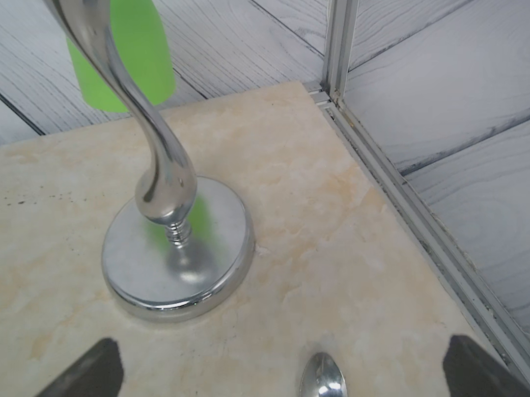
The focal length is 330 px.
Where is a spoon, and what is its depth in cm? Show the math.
Location: (324, 389)
Opposite edges: (299, 391), (348, 391)
Size in pixels = 348 - 299 = 49 px
Physical size ≈ 3.6 cm
Distance = focal length · physical size / size in pixels = 330 · 3.6 / 49 = 24.2 cm
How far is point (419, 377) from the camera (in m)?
0.264
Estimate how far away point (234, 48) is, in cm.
48.9
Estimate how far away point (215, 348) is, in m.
0.275
